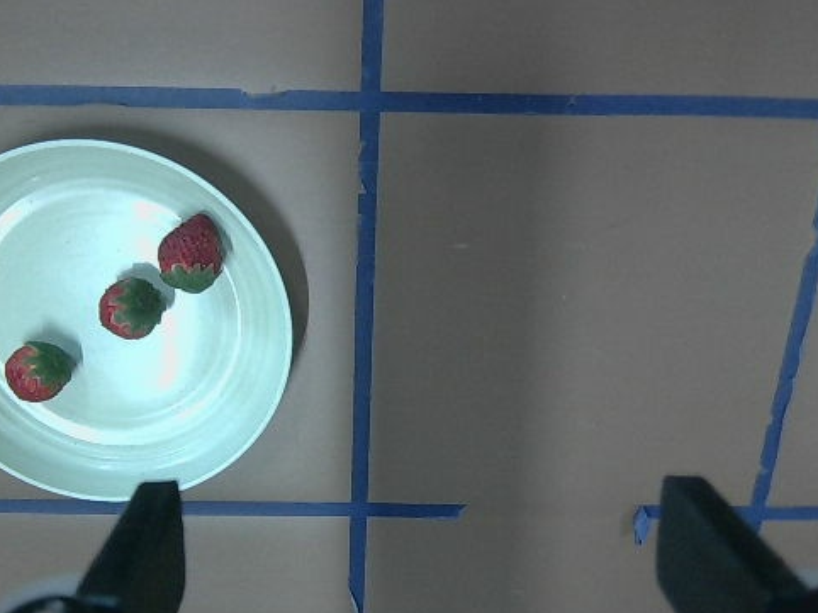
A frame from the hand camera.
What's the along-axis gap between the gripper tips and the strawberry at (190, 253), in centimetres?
Around 22.9 centimetres forward.

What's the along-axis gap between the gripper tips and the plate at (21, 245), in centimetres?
Around 25.6 centimetres forward.

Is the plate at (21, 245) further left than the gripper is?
yes

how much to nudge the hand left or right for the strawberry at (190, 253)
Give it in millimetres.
Roughly 99 millimetres to the left for the strawberry at (190, 253).

